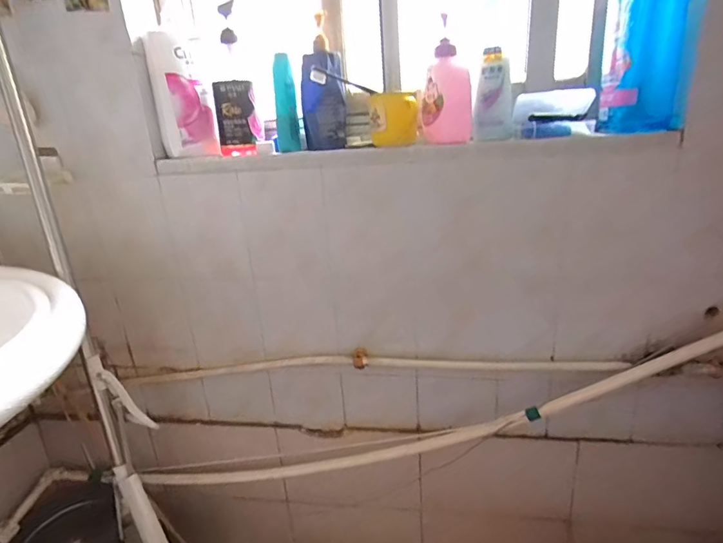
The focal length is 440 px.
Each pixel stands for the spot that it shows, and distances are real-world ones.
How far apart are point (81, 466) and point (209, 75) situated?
0.948 m

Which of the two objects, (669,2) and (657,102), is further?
(657,102)

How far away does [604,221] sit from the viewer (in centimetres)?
80.0

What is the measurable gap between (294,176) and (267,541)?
0.866 m

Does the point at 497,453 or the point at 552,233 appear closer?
the point at 552,233

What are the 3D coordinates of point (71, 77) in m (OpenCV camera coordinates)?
(-0.495, -0.330, 0.751)

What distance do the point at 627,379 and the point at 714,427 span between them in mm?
188

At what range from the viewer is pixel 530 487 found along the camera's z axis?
3.012 feet

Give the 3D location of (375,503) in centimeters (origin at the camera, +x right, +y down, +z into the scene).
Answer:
(3.2, 51.3, 97.4)

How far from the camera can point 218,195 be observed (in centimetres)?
78.0

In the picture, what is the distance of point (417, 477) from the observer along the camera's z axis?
0.924 m

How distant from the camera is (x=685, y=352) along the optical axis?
752mm

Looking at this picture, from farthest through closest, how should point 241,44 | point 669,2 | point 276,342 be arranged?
point 276,342 > point 241,44 > point 669,2

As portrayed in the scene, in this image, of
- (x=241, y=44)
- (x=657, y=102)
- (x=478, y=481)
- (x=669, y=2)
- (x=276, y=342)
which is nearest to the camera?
(x=669, y=2)

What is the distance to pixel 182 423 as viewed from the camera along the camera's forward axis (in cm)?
94.7

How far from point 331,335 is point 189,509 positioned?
0.594 metres

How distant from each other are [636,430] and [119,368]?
106.2cm

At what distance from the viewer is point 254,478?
3.121 feet

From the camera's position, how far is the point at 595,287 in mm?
818

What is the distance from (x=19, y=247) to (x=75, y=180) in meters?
0.200

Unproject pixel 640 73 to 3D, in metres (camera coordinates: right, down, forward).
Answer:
(0.435, -0.309, 0.687)

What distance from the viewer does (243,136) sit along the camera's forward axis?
30.19 inches

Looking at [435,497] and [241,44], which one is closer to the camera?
[241,44]
